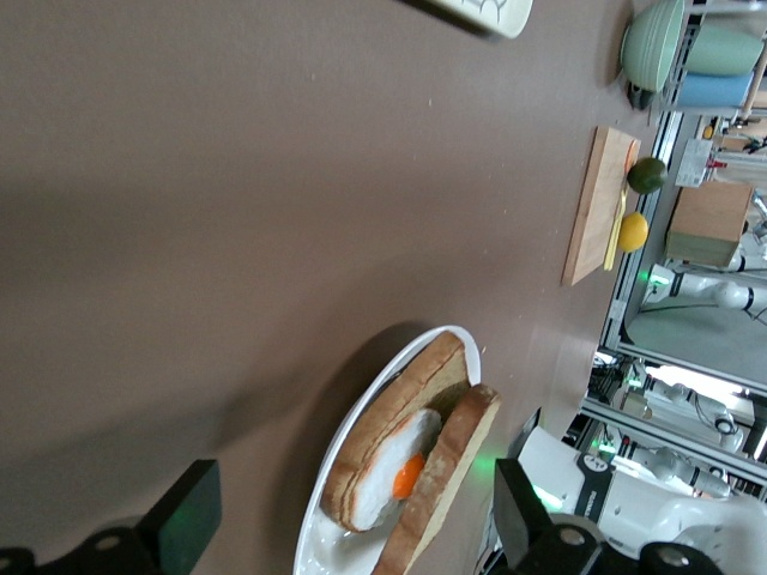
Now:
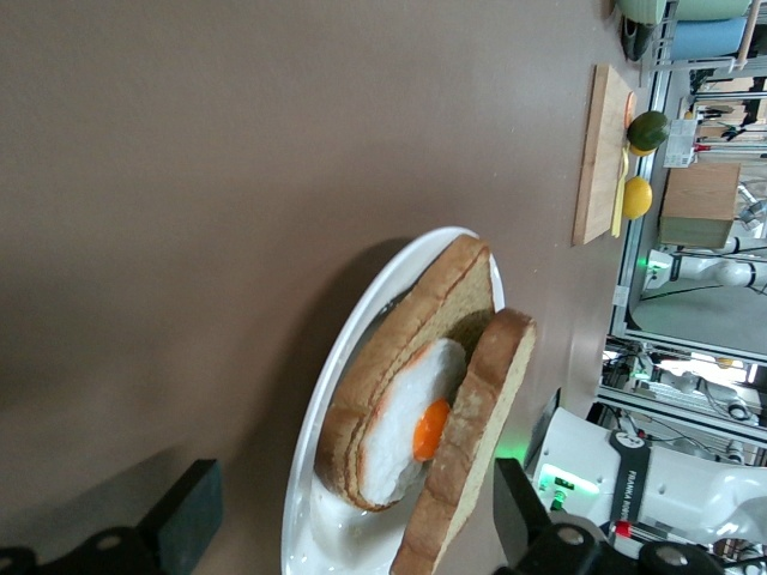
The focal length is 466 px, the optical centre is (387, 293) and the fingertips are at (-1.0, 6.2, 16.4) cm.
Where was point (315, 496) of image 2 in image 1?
[318, 522]
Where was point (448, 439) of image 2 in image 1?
[419, 489]
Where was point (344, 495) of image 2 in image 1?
[339, 523]
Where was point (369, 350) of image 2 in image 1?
[365, 419]
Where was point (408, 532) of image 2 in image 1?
[384, 551]
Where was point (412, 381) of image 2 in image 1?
[396, 444]
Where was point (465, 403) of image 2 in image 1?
[433, 465]
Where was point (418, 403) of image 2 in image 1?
[399, 459]
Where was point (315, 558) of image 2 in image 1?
[315, 565]
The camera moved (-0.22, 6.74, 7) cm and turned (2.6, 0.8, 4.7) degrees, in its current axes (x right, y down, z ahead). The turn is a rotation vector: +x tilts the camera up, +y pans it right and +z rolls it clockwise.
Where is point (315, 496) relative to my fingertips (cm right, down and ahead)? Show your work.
Match in image 1: (318, 522)
Lens distortion: small
Without the rotation = (318, 522) rotated by (-2.6, -0.8, -4.7) degrees = (330, 555)
Disparity in y = 555 - 496 = 59 px
Pixels from centre = 555 - 293 = 262 px
Depth = (focal length × move down - pixels from centre × move ahead) / disparity = (466 × 6.74 - 262 × 7) / 59 = (3140.84 - 1834) / 59 = 1306.84 / 59 = 22.1 cm
Right of the camera = (x - centre x) × depth / focal length = (315 - 387) × 22.1 / 466 = -3.4 cm
Down from the camera = (y - centre y) × depth / focal length = (496 - 293) × 22.1 / 466 = 9.6 cm
Offset = (right, down, depth) - fingertips = (-3.4, 9.6, 22.1) - (-1.0, 6.2, 16.4) = (-2.4, 3.4, 5.7) cm
If I closed now, would that point be between the fingertips? no
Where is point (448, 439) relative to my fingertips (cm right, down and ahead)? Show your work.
Match in image 1: (419, 489)
Lens distortion: small
Without the rotation = (419, 489) rotated by (-2.6, -0.8, -4.7) degrees = (430, 511)
Disparity in y = 511 - 439 = 72 px
Pixels from centre = 511 - 293 = 218 px
Depth = (focal length × move down - pixels from centre × move ahead) / disparity = (466 × 6.74 - 218 × 7) / 72 = (3140.84 - 1526) / 72 = 1614.84 / 72 = 22.4 cm
Right of the camera = (x - centre x) × depth / focal length = (448 - 387) × 22.4 / 466 = 2.9 cm
Down from the camera = (y - centre y) × depth / focal length = (439 - 293) × 22.4 / 466 = 7.0 cm
Offset = (right, down, depth) - fingertips = (2.9, 7.0, 22.4) - (-1.0, 6.2, 16.4) = (3.9, 0.8, 6.0) cm
If I closed now, would that point be between the fingertips? no
